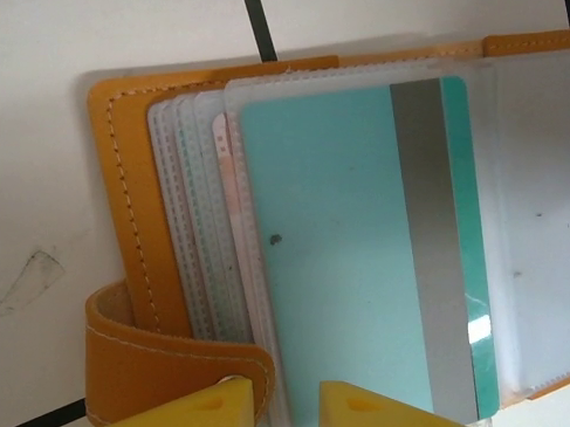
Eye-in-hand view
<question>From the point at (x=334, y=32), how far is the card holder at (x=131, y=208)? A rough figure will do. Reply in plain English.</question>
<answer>distance from the point at (x=334, y=32) to the card holder at (x=131, y=208) is roughly 65 millimetres</answer>
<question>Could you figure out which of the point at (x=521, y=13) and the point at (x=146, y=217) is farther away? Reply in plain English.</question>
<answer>Given the point at (x=521, y=13) and the point at (x=146, y=217), the farther one from the lens is the point at (x=521, y=13).</answer>
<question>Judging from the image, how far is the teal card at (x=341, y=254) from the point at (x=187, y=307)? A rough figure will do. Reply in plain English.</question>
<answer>The real-world distance between the teal card at (x=341, y=254) and the point at (x=187, y=307) is approximately 36 millimetres.</answer>
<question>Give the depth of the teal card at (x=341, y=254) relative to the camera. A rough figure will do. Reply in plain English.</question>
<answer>In camera coordinates, the teal card at (x=341, y=254) has a depth of 104 millimetres.</answer>
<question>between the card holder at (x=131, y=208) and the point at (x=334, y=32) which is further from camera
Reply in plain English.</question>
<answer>Of the card holder at (x=131, y=208) and the point at (x=334, y=32), the more distant from the viewpoint is the point at (x=334, y=32).</answer>
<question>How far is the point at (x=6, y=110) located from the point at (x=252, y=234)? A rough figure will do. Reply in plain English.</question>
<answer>The point at (x=6, y=110) and the point at (x=252, y=234) are 55 millimetres apart.</answer>
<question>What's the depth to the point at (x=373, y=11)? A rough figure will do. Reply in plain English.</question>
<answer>Along the camera's viewing axis, the point at (x=373, y=11) is 119 millimetres out.</answer>
